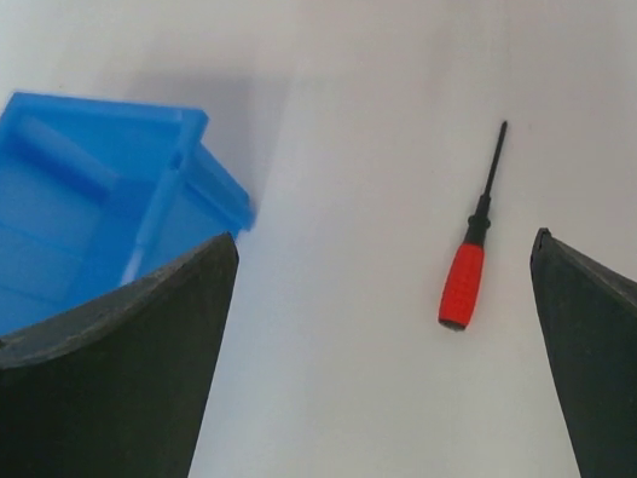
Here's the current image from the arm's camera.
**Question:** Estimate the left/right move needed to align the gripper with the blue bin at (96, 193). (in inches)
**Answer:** left 9.4 inches

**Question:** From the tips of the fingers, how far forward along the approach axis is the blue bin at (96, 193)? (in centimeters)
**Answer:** 18.6 centimeters

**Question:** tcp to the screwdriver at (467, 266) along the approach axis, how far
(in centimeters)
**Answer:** 9.5 centimeters

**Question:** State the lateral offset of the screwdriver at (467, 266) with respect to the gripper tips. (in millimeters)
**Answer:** right 54 millimeters

